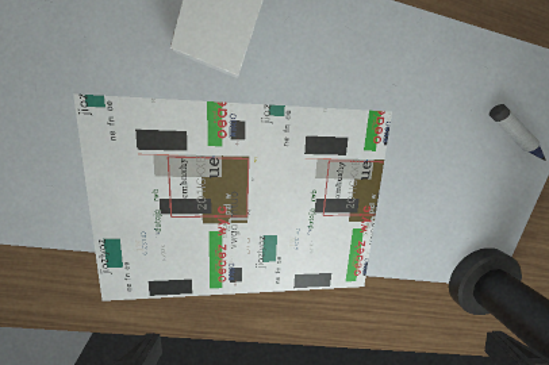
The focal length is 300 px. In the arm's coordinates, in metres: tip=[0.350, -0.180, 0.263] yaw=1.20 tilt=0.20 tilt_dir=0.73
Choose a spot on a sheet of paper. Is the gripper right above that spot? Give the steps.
Sheet of paper: pixel (229, 195)
Going straight down, the gripper lands at: (257, 168)
Gap right in the image ≈ -0.030 m
Gap up in the image ≈ -0.027 m
Image right, in the arm's axes = (cos(yaw), sin(yaw)) = (cos(1.20), sin(1.20)) = (0.362, 0.932)
Image up, in the arm's axes = (-sin(yaw), cos(yaw)) = (-0.932, 0.362)
Move = gap right × image right + gap up × image up = -0.030 × (0.362, 0.932) + (-0.027) × (-0.932, 0.362) = (0.014, -0.038) m
Goal = tip + move = (0.350, -0.180) + (0.014, -0.038) = (0.364, -0.218) m
Distance to move = √(0.014² + (-0.038)²) = 0.040 m
Lined up (within 0.02 m)? 0.040 ≥ 0.02, so no
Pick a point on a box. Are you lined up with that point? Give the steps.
Box: pixel (215, 20)
Going straight down, the gripper lands at: (257, 168)
Gap right in the image ≈ -0.030 m
Gap up in the image ≈ 0.125 m
Image right, in the arm's axes = (cos(yaw), sin(yaw)) = (cos(1.20), sin(1.20)) = (0.362, 0.932)
Image up, in the arm's axes = (-sin(yaw), cos(yaw)) = (-0.932, 0.362)
Move = gap right × image right + gap up × image up = -0.030 × (0.362, 0.932) + 0.125 × (-0.932, 0.362) = (-0.127, 0.017) m
Goal = tip + move = (0.350, -0.180) + (-0.127, 0.017) = (0.223, -0.163) m
Distance to move = √((-0.127)² + 0.017²) = 0.128 m
Lined up (within 0.02 m)? 0.128 ≥ 0.02, so no
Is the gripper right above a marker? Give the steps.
Marker: pixel (517, 130)
Going straight down, the gripper lands at: (257, 168)
Gap right in the image ≈ 0.279 m
Gap up in the image ≈ 0.030 m
Image right, in the arm's axes = (cos(yaw), sin(yaw)) = (cos(1.20), sin(1.20)) = (0.362, 0.932)
Image up, in the arm's axes = (-sin(yaw), cos(yaw)) = (-0.932, 0.362)
Move = gap right × image right + gap up × image up = 0.279 × (0.362, 0.932) + 0.030 × (-0.932, 0.362) = (0.073, 0.271) m
Goal = tip + move = (0.350, -0.180) + (0.073, 0.271) = (0.423, 0.091) m
Distance to move = √(0.073² + 0.271²) = 0.281 m
Lined up (within 0.02 m)? 0.281 ≥ 0.02, so no
